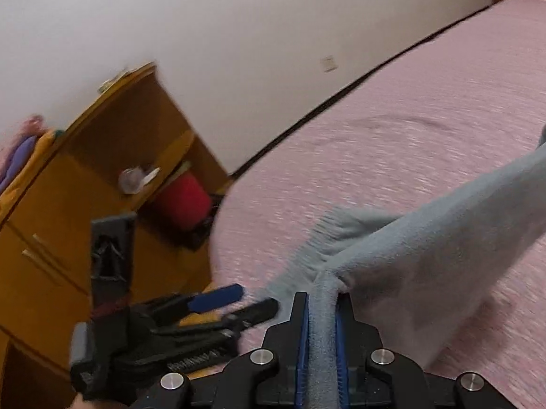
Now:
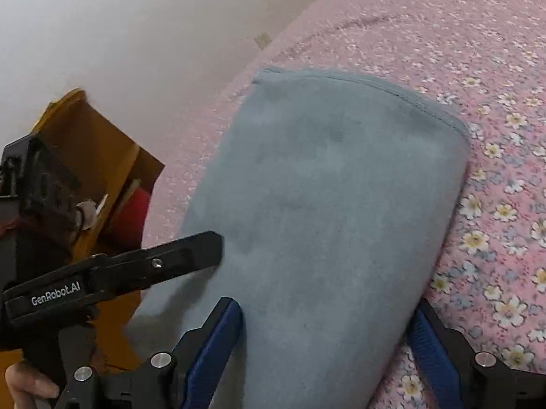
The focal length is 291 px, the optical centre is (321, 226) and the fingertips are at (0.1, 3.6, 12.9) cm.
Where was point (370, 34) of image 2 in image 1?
[427, 138]
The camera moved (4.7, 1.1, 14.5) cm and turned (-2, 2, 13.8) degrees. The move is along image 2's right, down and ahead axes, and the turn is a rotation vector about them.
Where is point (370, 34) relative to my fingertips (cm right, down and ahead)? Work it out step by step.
Same point in image 1: (427, 138)
Lens distortion: too large to triangulate
Estimated depth ~ 20.6 cm
Right of the camera ~ 4.2 cm
Down from the camera ~ -16.4 cm
Offset = (right, down, depth) - fingertips = (4.2, -16.4, 20.6) - (0.1, 3.6, 12.9) = (4.1, -20.0, 7.7) cm
Between the fingers? no
